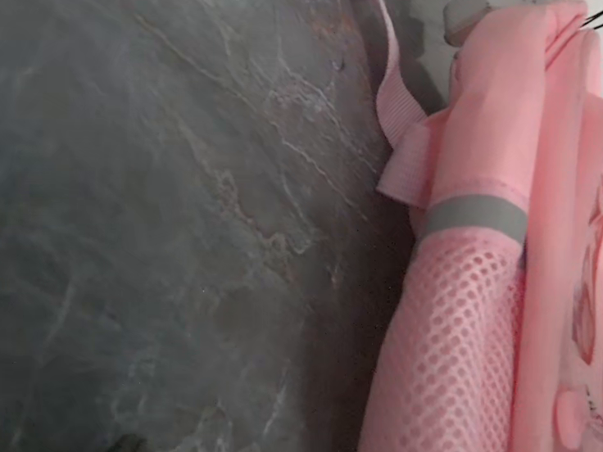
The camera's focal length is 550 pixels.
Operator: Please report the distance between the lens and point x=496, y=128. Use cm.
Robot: It's about 15.3 cm away.
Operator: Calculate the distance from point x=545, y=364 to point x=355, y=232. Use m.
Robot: Around 0.068 m.
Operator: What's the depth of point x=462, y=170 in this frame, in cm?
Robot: 15.0 cm, roughly.
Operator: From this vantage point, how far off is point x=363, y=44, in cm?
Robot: Point x=363, y=44 sits about 19.2 cm away.
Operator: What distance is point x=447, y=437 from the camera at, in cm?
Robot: Depth: 12.9 cm.
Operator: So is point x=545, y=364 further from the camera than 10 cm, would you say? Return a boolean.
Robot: true
